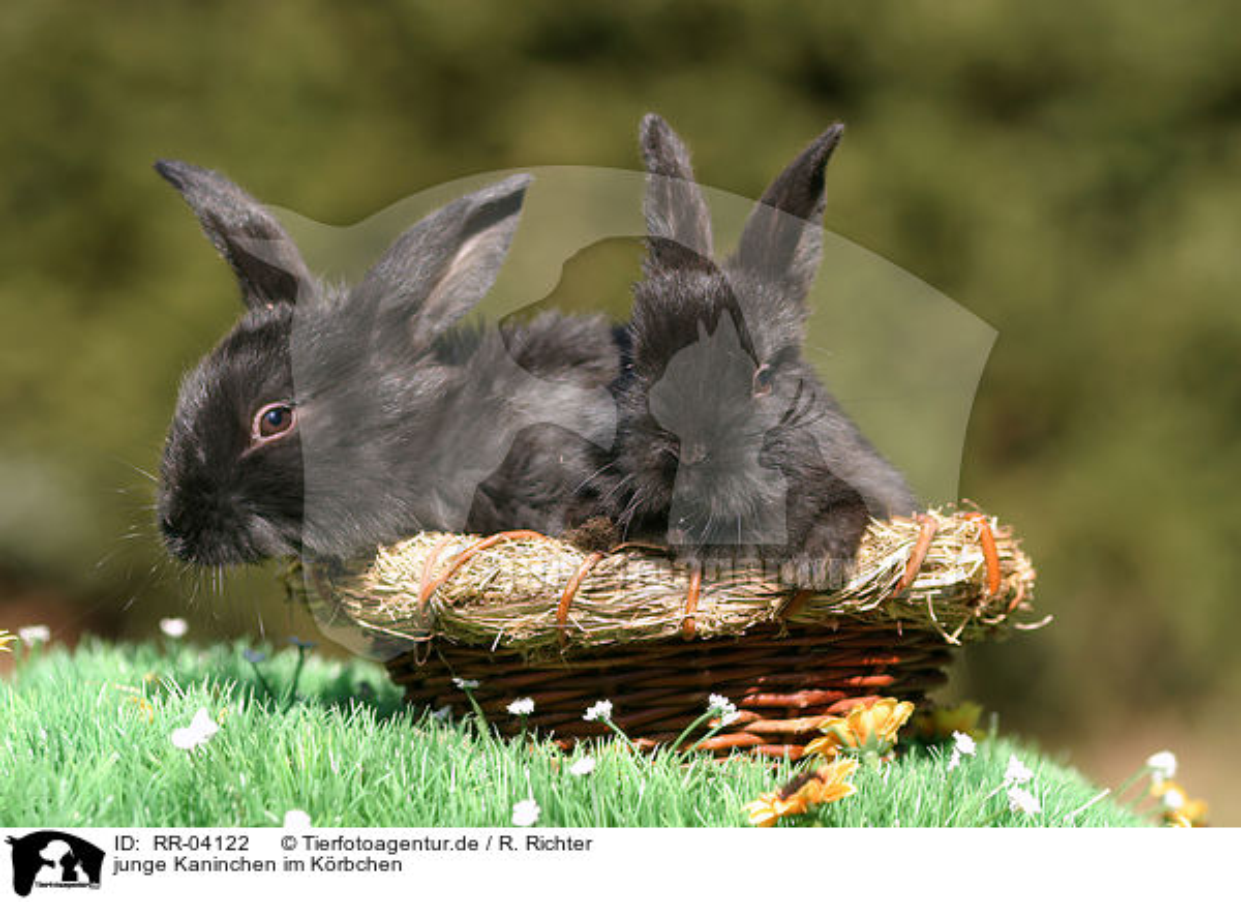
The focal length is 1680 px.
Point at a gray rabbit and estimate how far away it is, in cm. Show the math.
Pixel: (737, 387)
Edges: (658, 118), (787, 578)
Apparent size = √((787 - 658)² + (578 - 118)²) = 478 px
Physical size ≈ 17.6 cm
Depth = focal length · physical size / apparent size = 1680 · 17.6 / 478 = 61.9 cm
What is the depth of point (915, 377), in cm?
69.2
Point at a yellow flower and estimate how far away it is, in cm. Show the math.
Pixel: (803, 793)
Edges: (749, 818), (857, 766)
Apparent size = √((857 - 749)² + (818 - 766)²) = 120 px
Physical size ≈ 3.8 cm
Depth = focal length · physical size / apparent size = 1680 · 3.8 / 120 = 53.2 cm
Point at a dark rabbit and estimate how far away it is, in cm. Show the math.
Pixel: (377, 394)
Edges: (178, 410), (617, 369)
Apparent size = √((617 - 178)² + (410 - 369)²) = 441 px
Physical size ≈ 17.3 cm
Depth = focal length · physical size / apparent size = 1680 · 17.3 / 441 = 65.9 cm
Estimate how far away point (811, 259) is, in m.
0.649
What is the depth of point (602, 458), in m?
0.657
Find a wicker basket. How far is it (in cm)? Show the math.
Pixel: (669, 629)
Edges: (327, 629), (1035, 623)
Apparent size = √((1035 - 327)² + (629 - 623)²) = 708 px
Physical size ≈ 25.7 cm
Depth = focal length · physical size / apparent size = 1680 · 25.7 / 708 = 61.0 cm
